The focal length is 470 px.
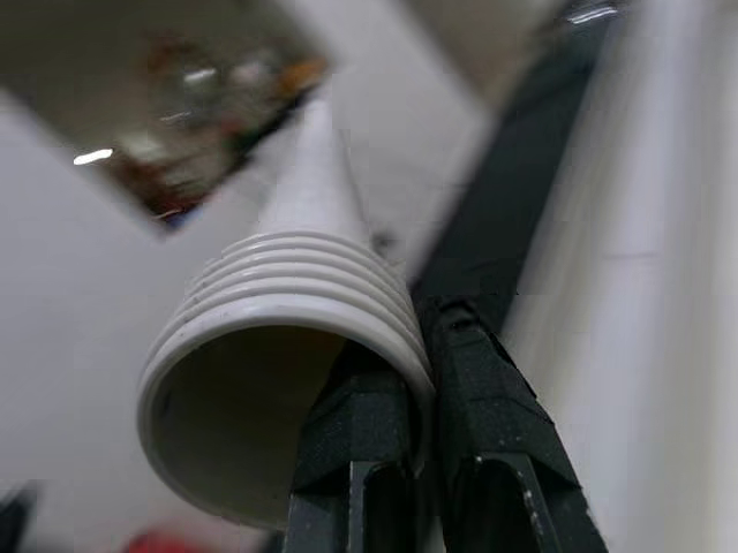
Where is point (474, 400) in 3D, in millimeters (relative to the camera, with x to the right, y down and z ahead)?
(14, 17, 63)

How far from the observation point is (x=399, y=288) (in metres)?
0.085

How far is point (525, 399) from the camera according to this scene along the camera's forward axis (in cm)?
6.6

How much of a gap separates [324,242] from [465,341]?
1.16 inches

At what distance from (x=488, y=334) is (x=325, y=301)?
2.8 centimetres

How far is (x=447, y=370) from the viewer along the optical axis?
7.0cm

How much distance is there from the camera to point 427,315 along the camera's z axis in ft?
0.285

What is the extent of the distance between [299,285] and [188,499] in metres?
0.039

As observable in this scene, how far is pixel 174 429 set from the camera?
3.04 inches

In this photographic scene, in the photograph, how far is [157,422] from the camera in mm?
73

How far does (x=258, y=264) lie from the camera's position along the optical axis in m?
0.076

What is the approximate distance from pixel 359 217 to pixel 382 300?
0.038 metres

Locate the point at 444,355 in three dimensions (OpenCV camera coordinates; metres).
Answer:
(0.012, 0.013, 0.073)

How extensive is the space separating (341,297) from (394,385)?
0.015m

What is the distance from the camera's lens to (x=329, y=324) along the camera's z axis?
0.214 feet

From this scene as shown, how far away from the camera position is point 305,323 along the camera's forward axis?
6.6 centimetres

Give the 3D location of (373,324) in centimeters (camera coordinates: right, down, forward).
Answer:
(0.1, 0.7, 6.8)
